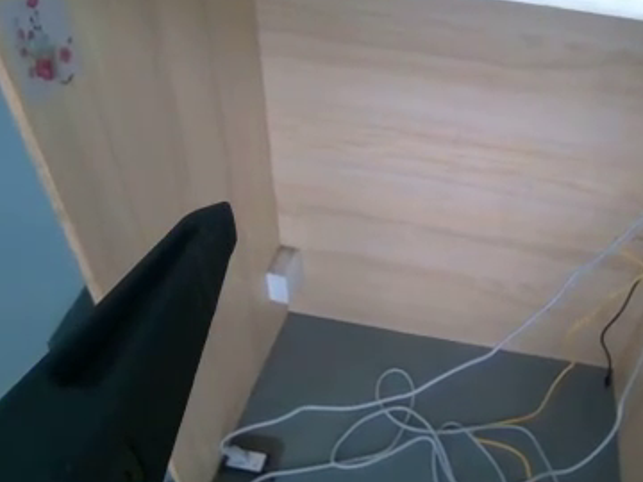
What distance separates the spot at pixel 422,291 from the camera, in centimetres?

That's 120.7 centimetres.

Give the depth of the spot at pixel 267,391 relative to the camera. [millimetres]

1238 millimetres from the camera.

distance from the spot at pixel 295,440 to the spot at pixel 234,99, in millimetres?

Straight line: 667 millimetres.

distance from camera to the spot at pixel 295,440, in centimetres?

The depth is 116.9 centimetres.

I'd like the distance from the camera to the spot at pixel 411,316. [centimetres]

Roughly 126.9 centimetres from the viewpoint.

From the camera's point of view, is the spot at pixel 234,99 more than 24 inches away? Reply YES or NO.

YES.

